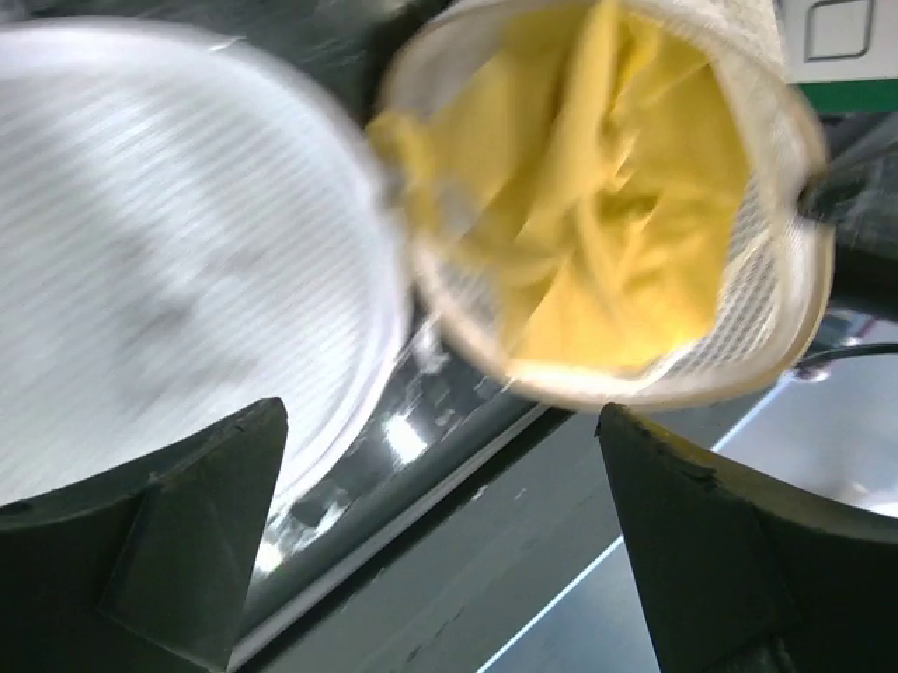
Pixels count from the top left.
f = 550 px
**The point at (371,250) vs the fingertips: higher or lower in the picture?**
Higher

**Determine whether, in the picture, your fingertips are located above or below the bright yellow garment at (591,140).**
Below

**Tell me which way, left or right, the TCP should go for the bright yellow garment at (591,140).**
Right

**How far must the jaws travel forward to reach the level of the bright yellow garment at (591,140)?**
5 centimetres

